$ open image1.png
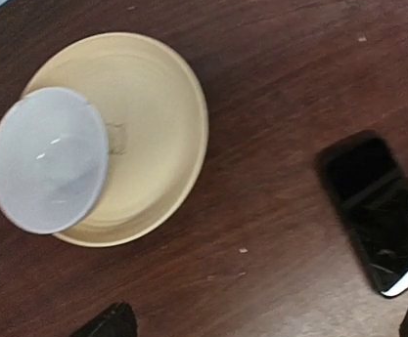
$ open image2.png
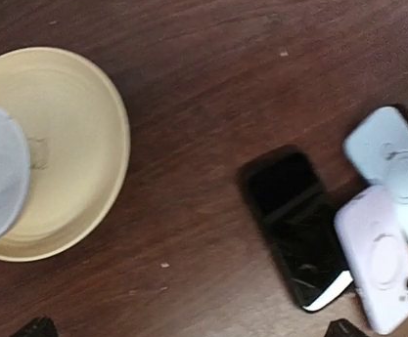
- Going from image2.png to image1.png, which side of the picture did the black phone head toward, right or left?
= right
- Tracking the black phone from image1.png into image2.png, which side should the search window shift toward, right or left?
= left
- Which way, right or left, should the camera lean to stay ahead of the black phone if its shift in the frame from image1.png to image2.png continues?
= left
